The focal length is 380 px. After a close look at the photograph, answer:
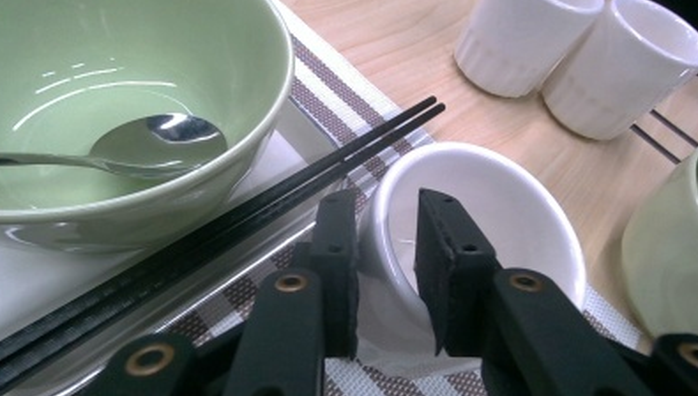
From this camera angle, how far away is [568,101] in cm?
24.7

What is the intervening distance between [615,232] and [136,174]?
0.245 metres

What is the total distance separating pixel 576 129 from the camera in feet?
0.831

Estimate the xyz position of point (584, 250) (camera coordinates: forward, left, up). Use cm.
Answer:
(20.5, -12.7, -2.8)

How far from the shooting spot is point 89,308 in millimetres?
117

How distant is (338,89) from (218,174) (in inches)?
5.40

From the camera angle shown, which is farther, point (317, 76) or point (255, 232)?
point (317, 76)

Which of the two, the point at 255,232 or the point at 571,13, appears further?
the point at 571,13

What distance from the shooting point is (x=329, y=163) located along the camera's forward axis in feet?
0.545

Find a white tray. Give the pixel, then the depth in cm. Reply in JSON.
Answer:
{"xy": [30, 287], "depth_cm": 13.1}

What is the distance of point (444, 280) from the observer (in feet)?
0.252

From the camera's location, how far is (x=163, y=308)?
0.138m

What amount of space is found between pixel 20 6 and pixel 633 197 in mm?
321

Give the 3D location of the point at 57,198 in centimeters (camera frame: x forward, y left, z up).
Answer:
(14.9, 11.4, 0.0)

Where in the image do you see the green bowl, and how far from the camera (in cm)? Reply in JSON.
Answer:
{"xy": [108, 92], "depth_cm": 16.2}

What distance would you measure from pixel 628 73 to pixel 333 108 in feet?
0.549

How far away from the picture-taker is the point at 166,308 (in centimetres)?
13.8

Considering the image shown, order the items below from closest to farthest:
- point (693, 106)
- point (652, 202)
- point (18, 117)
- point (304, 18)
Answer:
point (18, 117)
point (652, 202)
point (304, 18)
point (693, 106)

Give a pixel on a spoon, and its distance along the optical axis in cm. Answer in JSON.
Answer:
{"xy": [154, 140], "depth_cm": 14.6}

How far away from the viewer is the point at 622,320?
18.6 centimetres
